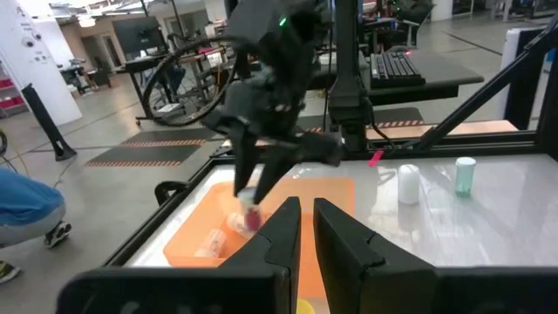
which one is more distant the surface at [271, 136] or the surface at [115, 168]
surface at [115, 168]
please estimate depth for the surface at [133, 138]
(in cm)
380.7
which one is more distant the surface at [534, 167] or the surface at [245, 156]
surface at [534, 167]
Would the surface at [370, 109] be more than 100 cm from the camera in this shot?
nope
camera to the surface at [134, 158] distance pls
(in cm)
316.8
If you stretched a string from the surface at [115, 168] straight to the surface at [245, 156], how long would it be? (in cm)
319.6
